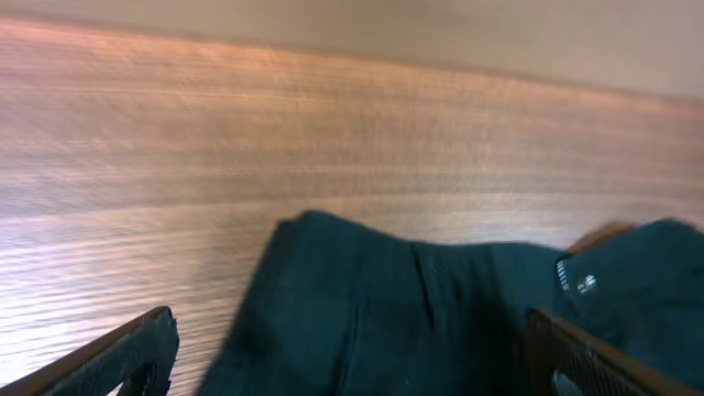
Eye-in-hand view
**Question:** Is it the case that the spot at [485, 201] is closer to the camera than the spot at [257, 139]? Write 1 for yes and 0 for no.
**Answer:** 0

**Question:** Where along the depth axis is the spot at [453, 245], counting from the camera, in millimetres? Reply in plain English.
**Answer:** About 221 mm from the camera.

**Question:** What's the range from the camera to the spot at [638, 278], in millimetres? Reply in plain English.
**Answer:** The camera is 251 mm from the spot at [638, 278].

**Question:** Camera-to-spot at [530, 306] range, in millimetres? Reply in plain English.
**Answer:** Maybe 215 mm.

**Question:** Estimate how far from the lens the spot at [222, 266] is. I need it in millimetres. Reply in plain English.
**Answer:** Roughly 174 mm from the viewpoint.

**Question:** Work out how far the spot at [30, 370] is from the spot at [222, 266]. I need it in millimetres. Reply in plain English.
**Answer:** Approximately 80 mm.

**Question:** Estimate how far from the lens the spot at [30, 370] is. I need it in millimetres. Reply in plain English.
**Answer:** It's about 140 mm away.

